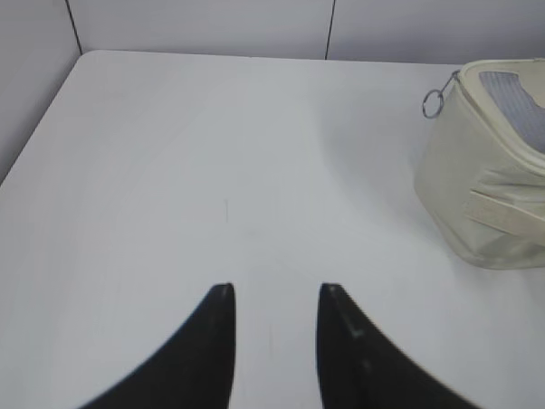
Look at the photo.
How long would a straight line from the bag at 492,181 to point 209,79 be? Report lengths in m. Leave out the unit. 0.413
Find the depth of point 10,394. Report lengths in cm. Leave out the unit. 33.3
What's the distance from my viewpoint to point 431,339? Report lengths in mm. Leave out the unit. 379
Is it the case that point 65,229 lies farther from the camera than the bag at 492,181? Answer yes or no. yes
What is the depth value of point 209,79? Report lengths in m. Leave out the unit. 0.635
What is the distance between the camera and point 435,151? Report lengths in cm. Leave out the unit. 43.5
